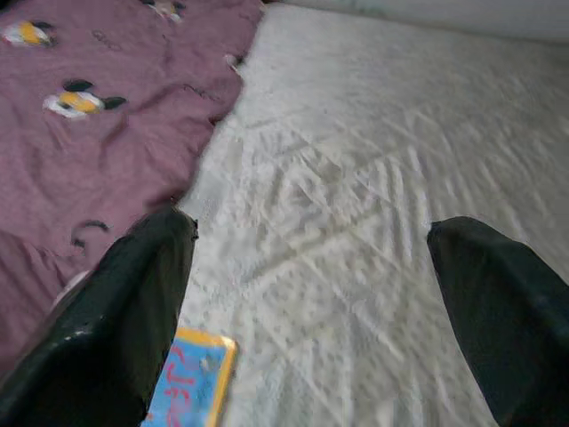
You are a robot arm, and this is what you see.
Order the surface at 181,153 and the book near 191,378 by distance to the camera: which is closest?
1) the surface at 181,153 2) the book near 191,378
2
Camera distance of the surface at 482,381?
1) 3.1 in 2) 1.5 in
1
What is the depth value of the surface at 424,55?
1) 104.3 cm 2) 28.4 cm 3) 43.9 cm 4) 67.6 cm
1
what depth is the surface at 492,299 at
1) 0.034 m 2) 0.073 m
2
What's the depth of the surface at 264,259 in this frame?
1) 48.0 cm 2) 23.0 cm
1
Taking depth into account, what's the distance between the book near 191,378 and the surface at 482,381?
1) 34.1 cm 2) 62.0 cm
1
